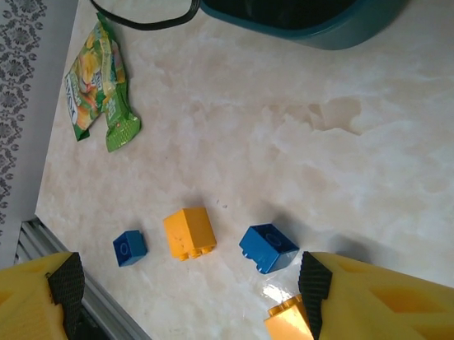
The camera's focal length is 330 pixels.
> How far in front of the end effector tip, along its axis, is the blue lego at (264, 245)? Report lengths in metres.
0.115 m
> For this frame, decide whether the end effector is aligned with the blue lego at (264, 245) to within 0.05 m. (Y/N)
N
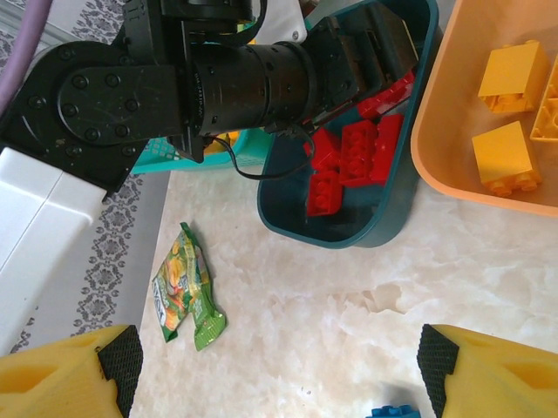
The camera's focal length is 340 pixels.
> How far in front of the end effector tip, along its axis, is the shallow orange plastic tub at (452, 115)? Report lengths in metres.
0.216 m
